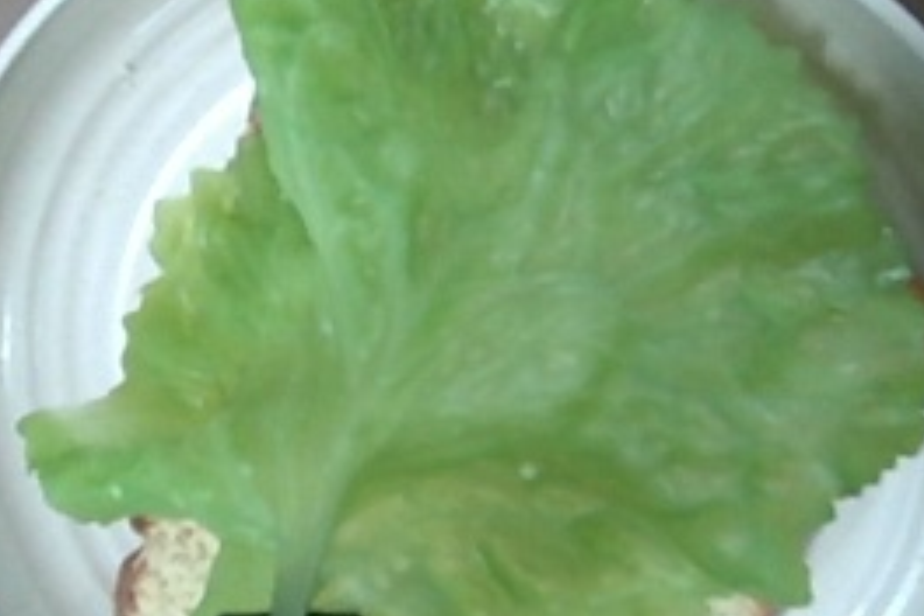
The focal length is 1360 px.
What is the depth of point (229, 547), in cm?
17.3
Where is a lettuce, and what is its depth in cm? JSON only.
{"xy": [526, 341], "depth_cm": 17.5}
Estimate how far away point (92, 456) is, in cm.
19.0
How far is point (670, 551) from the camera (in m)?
0.18
